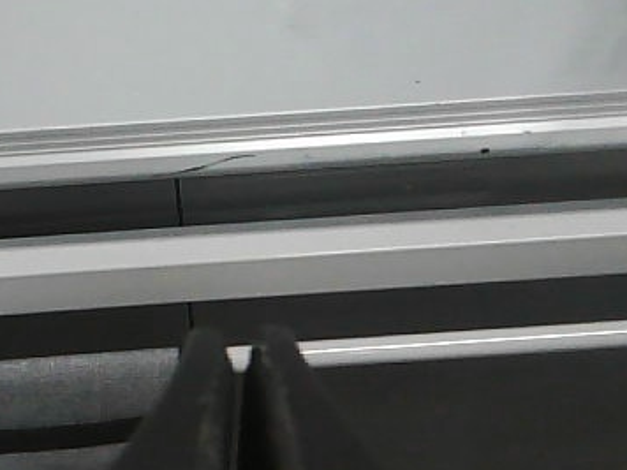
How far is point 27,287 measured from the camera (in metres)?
0.297

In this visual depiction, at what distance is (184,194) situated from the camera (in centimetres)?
28.8

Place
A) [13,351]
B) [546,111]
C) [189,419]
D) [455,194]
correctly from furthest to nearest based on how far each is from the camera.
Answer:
[13,351], [455,194], [546,111], [189,419]

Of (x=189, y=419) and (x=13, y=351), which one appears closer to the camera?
(x=189, y=419)

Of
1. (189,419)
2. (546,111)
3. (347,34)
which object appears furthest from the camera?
(546,111)

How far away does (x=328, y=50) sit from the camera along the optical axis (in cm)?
25.6

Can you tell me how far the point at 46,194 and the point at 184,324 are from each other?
0.263ft

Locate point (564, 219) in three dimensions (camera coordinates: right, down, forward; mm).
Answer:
(88, -6, 316)

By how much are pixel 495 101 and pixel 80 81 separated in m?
0.129

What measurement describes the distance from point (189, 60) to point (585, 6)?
117 millimetres

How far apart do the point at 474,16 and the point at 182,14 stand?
3.37 inches

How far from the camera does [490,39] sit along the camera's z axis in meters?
0.261

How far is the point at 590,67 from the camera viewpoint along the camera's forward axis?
272 millimetres

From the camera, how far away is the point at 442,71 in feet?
0.874

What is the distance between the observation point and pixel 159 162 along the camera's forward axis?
27.0cm

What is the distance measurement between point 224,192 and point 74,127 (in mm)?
55

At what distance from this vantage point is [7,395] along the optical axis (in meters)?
0.334

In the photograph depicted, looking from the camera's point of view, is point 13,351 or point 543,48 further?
point 13,351

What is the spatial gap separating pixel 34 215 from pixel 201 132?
0.223ft

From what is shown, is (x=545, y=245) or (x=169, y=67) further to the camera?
(x=545, y=245)

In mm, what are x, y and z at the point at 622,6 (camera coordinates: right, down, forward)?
(90, -67, 259)

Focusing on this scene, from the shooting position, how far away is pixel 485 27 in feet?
0.846

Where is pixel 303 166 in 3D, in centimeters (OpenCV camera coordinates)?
(-0.3, -2.2, 27.9)
